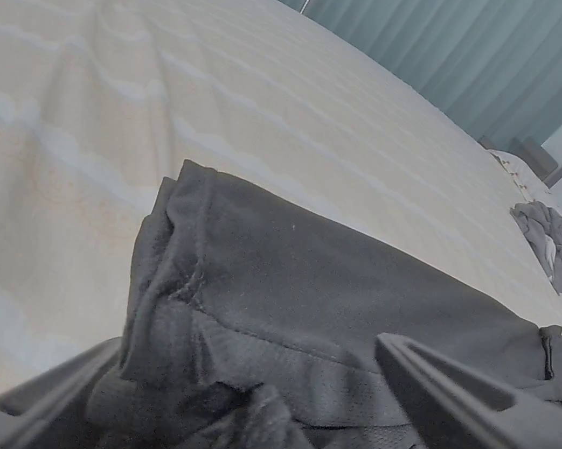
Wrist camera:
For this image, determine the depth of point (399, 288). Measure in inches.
7 in.
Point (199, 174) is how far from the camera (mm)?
140 mm.
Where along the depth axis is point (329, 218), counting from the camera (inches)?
7 in.
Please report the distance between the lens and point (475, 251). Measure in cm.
30 cm.
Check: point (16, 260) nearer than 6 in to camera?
Yes.
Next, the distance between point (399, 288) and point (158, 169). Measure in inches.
6 in.
